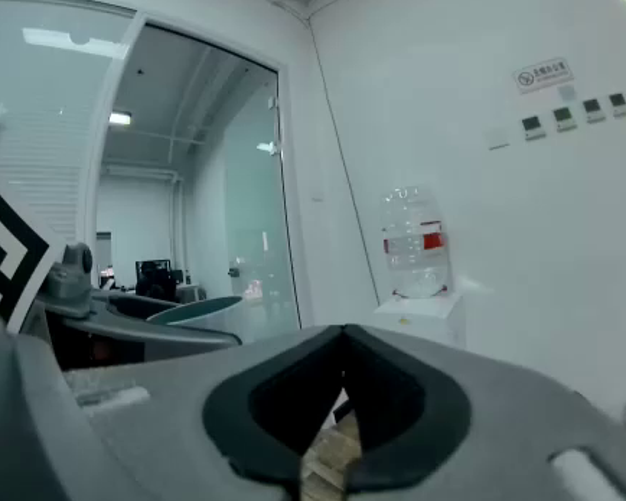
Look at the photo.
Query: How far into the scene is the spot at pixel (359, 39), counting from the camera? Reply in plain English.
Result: The distance from the camera to the spot at pixel (359, 39) is 1.018 m.
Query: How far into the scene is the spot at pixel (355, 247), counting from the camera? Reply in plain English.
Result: The distance from the camera to the spot at pixel (355, 247) is 1.236 m.
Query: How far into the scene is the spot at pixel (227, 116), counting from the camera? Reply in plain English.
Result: The distance from the camera to the spot at pixel (227, 116) is 2.423 m.
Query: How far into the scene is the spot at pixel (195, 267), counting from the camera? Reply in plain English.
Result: The distance from the camera to the spot at pixel (195, 267) is 3.920 m.
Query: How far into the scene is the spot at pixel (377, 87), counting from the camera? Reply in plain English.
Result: The distance from the camera to the spot at pixel (377, 87) is 0.993 m.
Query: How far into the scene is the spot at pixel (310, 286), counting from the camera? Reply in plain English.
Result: The distance from the camera to the spot at pixel (310, 286) is 1.266 m.
